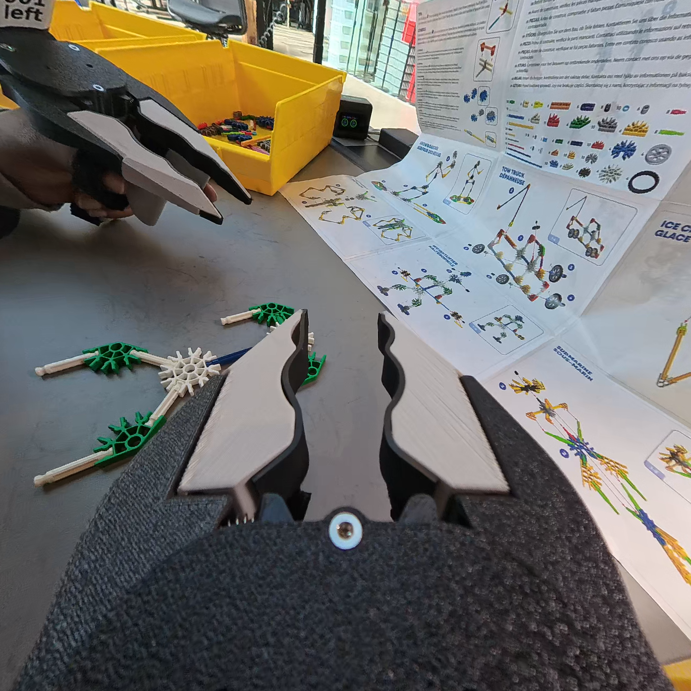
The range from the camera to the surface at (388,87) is 437.6 cm.
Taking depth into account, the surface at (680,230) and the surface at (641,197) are 3.8 cm apart.
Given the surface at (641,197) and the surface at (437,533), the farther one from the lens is the surface at (641,197).
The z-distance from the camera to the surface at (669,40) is 19.9 cm.
